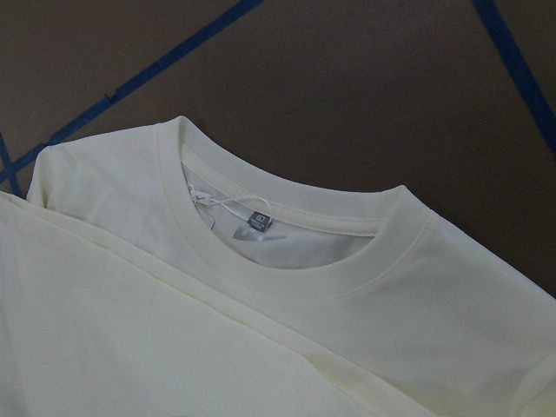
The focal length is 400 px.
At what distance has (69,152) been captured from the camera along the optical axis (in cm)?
34.4

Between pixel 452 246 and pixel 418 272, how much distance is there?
0.085 ft

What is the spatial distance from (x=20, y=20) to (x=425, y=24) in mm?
352

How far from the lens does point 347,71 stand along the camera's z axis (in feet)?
0.858

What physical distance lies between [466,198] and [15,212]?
37.7 centimetres

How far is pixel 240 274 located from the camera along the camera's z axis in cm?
29.0

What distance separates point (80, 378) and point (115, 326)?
61 mm

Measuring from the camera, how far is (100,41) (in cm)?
33.2

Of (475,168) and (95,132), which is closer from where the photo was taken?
(475,168)

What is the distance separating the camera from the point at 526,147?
0.743 feet

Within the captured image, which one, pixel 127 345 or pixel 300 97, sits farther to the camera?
pixel 127 345

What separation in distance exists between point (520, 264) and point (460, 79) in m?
0.113

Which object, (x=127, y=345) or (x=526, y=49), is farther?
(x=127, y=345)

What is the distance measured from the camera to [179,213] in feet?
1.011

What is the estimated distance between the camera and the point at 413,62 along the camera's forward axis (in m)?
0.247

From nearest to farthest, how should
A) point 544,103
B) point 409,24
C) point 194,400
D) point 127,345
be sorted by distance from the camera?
point 544,103
point 409,24
point 194,400
point 127,345

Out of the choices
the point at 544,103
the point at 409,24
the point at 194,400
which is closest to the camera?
the point at 544,103

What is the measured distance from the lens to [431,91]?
0.800ft

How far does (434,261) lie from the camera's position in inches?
9.52

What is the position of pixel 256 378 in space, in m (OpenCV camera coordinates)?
(-0.016, 0.120, 0.282)

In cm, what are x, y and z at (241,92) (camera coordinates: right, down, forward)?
(-2.7, -8.2, 28.8)

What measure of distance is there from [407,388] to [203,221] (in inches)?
6.99

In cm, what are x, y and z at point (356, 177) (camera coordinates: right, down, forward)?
(5.0, -1.9, 26.1)
